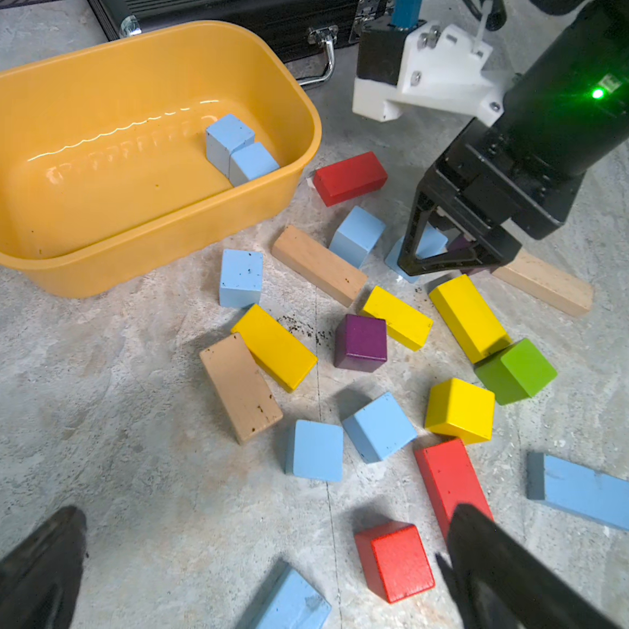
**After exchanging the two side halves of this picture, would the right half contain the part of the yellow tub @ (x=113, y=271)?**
Yes

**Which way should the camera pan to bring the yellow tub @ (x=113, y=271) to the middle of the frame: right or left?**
Left

